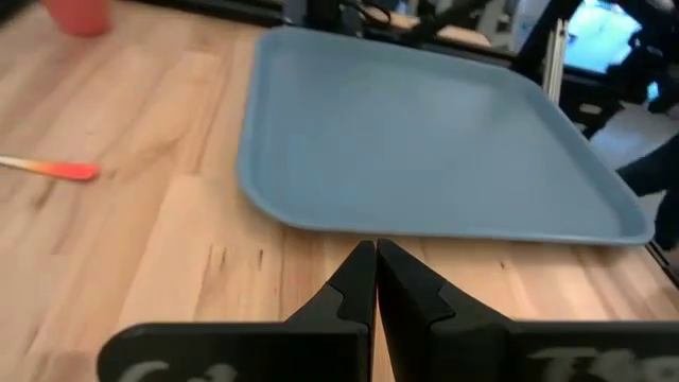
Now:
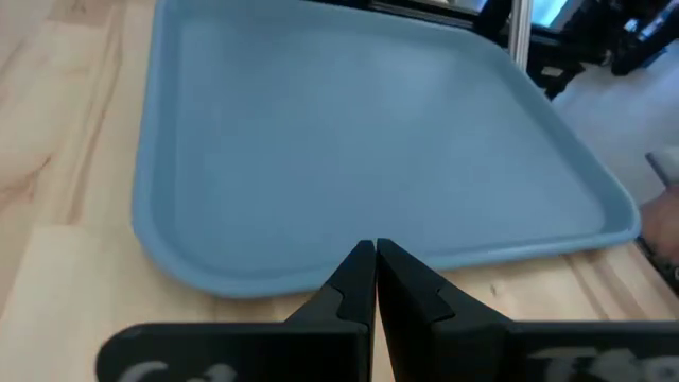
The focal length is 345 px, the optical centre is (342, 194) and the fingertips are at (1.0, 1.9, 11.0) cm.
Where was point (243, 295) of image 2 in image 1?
[304, 226]
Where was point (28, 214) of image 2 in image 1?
[168, 168]
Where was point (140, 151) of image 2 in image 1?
[242, 135]
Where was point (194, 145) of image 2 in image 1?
[278, 136]
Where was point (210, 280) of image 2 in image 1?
[285, 216]
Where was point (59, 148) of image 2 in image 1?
[189, 127]
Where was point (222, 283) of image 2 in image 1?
[292, 214]
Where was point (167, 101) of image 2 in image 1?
[261, 104]
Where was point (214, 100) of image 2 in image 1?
[295, 108]
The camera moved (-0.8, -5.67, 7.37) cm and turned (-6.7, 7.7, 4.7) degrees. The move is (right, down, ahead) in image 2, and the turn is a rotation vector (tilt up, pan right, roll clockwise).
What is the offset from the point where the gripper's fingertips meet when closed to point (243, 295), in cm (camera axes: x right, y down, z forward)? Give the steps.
Match in image 1: (304, 226)
Lens distortion: small
Corrected for the turn = (304, 226) rotated by (6.7, -7.7, -4.7) degrees = (258, 191)
Shift in y = 191 - 295 = -104 px
Pixels from centre = 191 - 194 = -3 px
Depth = (focal length * move down - pixels from centre * move ahead) / shift = (345 * (-5.67) - (-3) * 7.37) / (-104) = (-1956.15 - (-22.11)) / (-104) = -1934.04 / (-104) = 18.6 cm
Right of the camera = (x - centre x) * depth / focal length = (243 - 342) * 18.6 / 345 = -5.3 cm
Down from the camera = (y - centre y) * depth / focal length = (295 - 194) * 18.6 / 345 = 5.4 cm
Offset = (right, down, depth) - fingertips = (-5.3, 5.4, 18.6) - (1.0, 1.9, 11.0) = (-6.3, 3.5, 7.6) cm
Between the fingers? no
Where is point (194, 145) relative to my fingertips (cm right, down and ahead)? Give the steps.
Match in image 1: (278, 136)
Lens distortion: small
Corrected for the turn = (278, 136) rotated by (6.7, -7.7, -4.7) degrees = (219, 98)
Shift in y = 98 - 145 = -47 px
Pixels from centre = 98 - 194 = -96 px
Depth = (focal length * move down - pixels from centre * move ahead) / shift = (345 * (-5.67) - (-96) * 7.37) / (-47) = (-1956.15 - (-707.52)) / (-47) = -1248.63 / (-47) = 26.6 cm
Right of the camera = (x - centre x) * depth / focal length = (194 - 342) * 26.6 / 345 = -11.4 cm
Down from the camera = (y - centre y) * depth / focal length = (145 - 194) * 26.6 / 345 = -3.8 cm
Offset = (right, down, depth) - fingertips = (-11.4, -3.8, 26.6) - (1.0, 1.9, 11.0) = (-12.4, -5.7, 15.6) cm
Between the fingers? no
